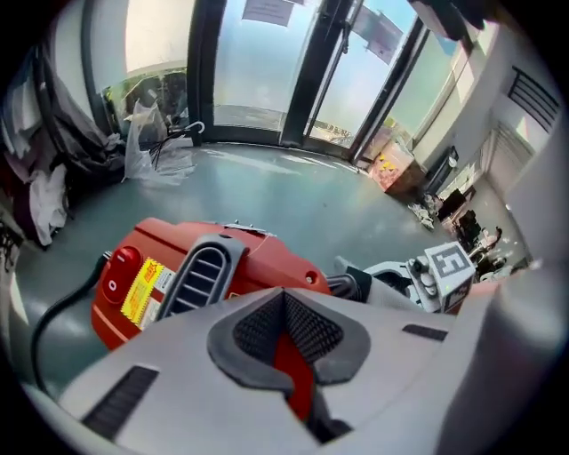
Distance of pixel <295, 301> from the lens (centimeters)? About 9 cm.
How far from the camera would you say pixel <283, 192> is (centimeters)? About 73 cm.
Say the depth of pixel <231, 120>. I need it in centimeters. About 84 cm.
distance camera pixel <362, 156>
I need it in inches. About 49 in.
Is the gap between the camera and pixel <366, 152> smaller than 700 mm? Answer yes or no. No.
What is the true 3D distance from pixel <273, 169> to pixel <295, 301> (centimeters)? About 87 cm.
